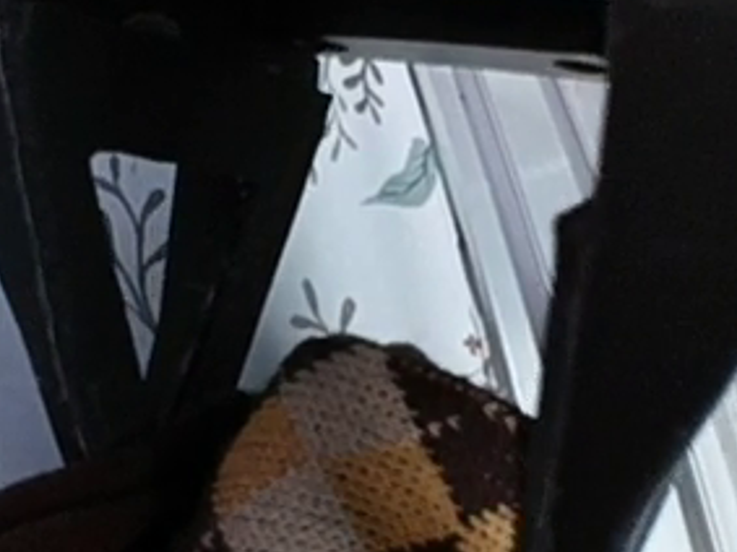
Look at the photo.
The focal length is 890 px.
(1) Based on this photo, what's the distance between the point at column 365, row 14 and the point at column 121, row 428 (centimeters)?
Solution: Approximately 6.5 centimeters.
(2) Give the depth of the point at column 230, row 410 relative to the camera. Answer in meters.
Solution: Roughly 0.125 meters.
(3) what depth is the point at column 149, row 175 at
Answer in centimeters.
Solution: Roughly 15.7 centimeters.
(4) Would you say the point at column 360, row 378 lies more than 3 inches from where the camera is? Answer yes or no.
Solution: Yes.
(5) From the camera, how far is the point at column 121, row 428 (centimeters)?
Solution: The point at column 121, row 428 sits about 11.3 centimeters away.
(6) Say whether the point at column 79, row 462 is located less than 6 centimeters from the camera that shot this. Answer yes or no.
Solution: No.
